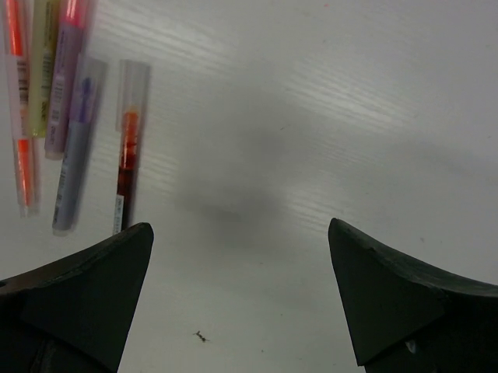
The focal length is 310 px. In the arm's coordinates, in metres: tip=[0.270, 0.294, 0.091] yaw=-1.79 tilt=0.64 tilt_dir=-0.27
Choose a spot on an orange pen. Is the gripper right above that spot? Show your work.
Orange pen: pixel (12, 60)
Where the gripper would land: (239, 195)
Gap right in the picture ≈ -0.130 m
Gap up in the picture ≈ 0.088 m
Picture right, in the arm's axes = (cos(yaw), sin(yaw)) = (cos(-1.79), sin(-1.79)) = (-0.217, -0.976)
Picture up, in the arm's axes = (-sin(yaw), cos(yaw)) = (0.976, -0.217)
Move = gap right × picture right + gap up × picture up = -0.130 × (-0.217, -0.976) + 0.088 × (0.976, -0.217) = (0.114, 0.108) m
New position = tip + move = (0.270, 0.294) + (0.114, 0.108) = (0.384, 0.402) m
Distance to move = √(0.114² + 0.108²) = 0.157 m
Lined up (within 0.02 m)? 0.157 ≥ 0.02, so no
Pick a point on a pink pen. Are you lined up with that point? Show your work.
Pink pen: pixel (73, 19)
Where the gripper would land: (239, 195)
Gap right in the picture ≈ -0.091 m
Gap up in the picture ≈ 0.109 m
Picture right, in the arm's axes = (cos(yaw), sin(yaw)) = (cos(-1.79), sin(-1.79)) = (-0.217, -0.976)
Picture up, in the arm's axes = (-sin(yaw), cos(yaw)) = (0.976, -0.217)
Move = gap right × picture right + gap up × picture up = -0.091 × (-0.217, -0.976) + 0.109 × (0.976, -0.217) = (0.126, 0.065) m
New position = tip + move = (0.270, 0.294) + (0.126, 0.065) = (0.396, 0.359) m
Distance to move = √(0.126² + 0.065²) = 0.142 m
Lined up (within 0.02 m)? 0.142 ≥ 0.02, so no
